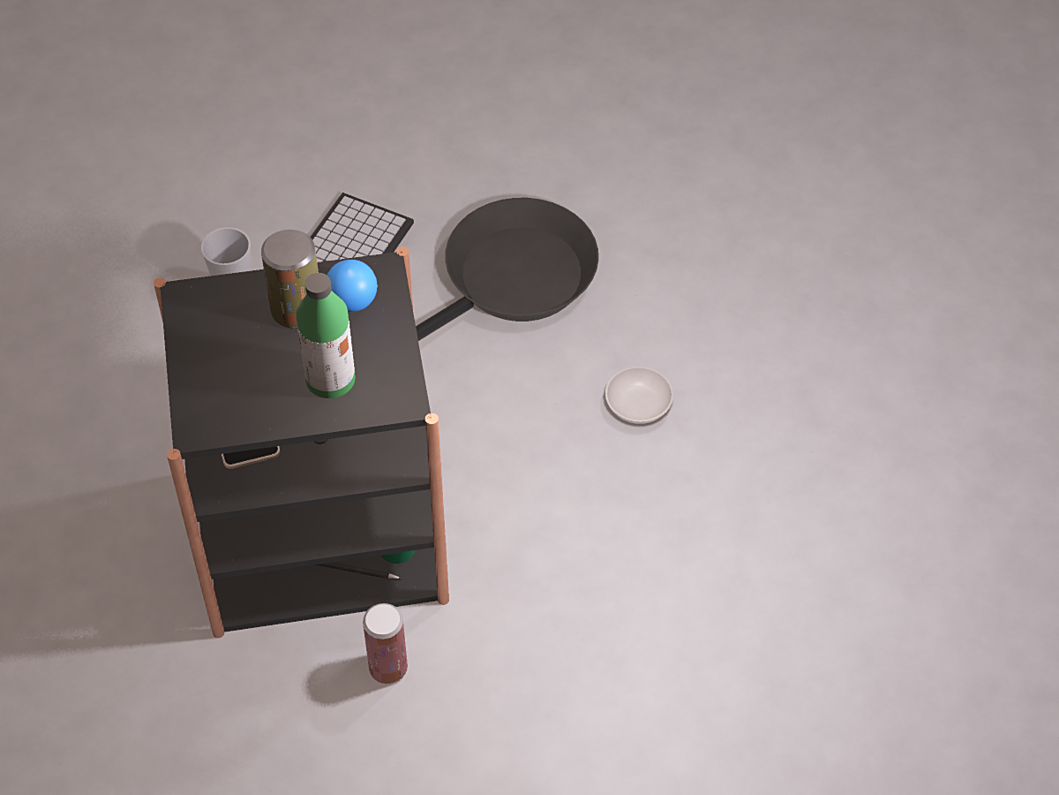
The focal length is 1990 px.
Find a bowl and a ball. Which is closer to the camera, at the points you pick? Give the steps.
Bowl: pixel (639, 394), depth ≈ 299.6 cm
Ball: pixel (353, 283), depth ≈ 248.3 cm
Depths: 248.3 < 299.6
Answer: ball
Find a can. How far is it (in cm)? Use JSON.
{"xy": [385, 643], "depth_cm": 261.8}
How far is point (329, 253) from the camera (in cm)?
314.4
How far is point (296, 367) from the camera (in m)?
2.480
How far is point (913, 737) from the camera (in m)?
2.668
